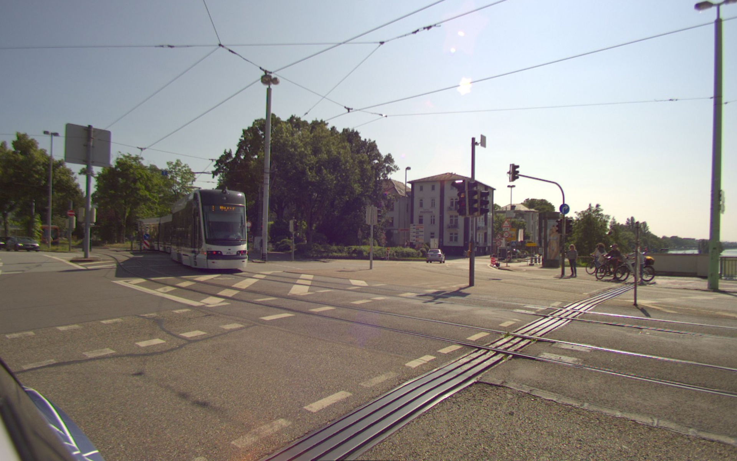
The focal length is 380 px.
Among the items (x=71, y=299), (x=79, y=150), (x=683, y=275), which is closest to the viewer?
(x=71, y=299)

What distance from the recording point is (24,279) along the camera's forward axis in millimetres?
14960

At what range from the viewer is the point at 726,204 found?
14.4m

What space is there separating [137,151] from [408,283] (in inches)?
490

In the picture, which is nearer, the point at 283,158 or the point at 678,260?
the point at 678,260

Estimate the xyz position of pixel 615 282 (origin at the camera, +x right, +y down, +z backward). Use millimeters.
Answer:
(11444, 2366, -17373)

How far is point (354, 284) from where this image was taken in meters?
13.1

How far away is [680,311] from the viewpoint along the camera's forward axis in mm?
8260

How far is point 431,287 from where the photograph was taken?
12.7 m

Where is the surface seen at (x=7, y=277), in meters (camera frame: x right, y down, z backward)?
(-14.71, 1.94, -15.85)

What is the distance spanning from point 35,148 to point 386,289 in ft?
172

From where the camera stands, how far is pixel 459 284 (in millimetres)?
13475

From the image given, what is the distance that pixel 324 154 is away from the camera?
39.5m

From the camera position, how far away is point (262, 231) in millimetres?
27214

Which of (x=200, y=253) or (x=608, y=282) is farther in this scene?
(x=608, y=282)

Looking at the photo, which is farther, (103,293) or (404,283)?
(404,283)

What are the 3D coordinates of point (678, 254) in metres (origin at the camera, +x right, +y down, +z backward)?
(16.37, 1.27, -19.83)

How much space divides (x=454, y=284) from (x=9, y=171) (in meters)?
53.3

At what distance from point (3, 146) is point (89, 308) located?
62298 millimetres

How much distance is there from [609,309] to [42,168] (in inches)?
2251

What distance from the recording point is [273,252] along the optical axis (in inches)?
1699

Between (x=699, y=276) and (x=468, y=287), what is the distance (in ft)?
47.9

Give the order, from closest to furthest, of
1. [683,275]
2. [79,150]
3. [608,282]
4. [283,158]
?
1. [608,282]
2. [683,275]
3. [79,150]
4. [283,158]
